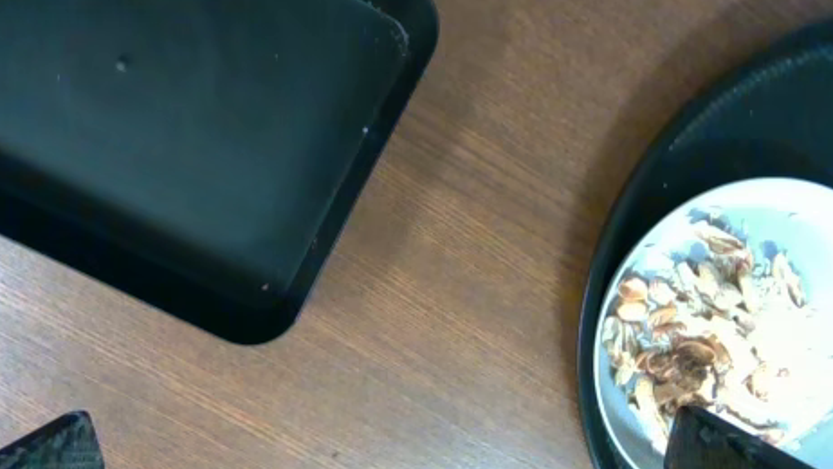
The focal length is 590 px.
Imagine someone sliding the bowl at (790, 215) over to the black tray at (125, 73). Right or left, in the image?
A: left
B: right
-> A
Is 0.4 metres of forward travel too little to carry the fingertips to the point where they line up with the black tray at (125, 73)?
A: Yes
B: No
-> B
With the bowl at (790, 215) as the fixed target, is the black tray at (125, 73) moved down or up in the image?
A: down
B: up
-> A
